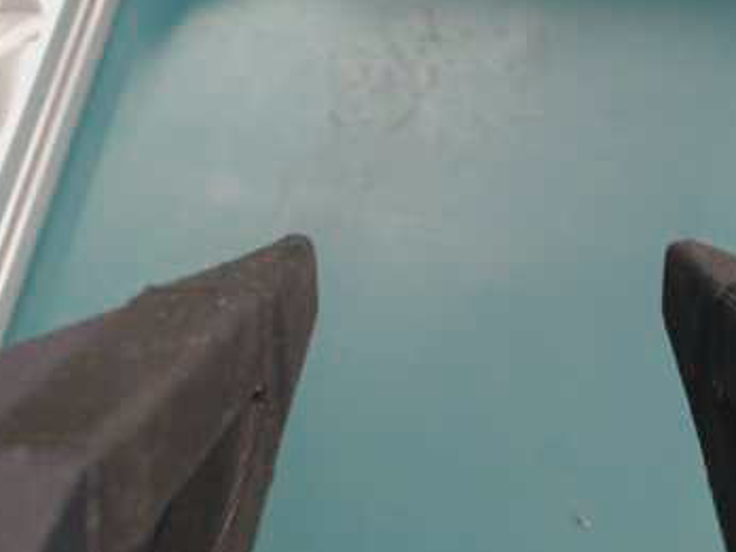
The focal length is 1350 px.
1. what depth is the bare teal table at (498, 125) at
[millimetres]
Approximately 302 millimetres.
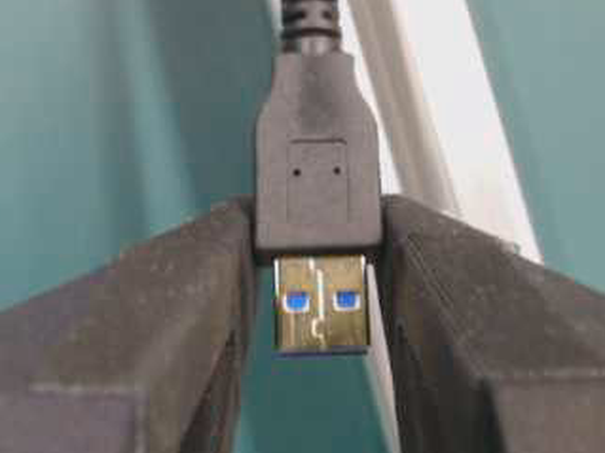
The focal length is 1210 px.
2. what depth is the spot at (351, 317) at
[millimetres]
Approximately 137 millimetres.
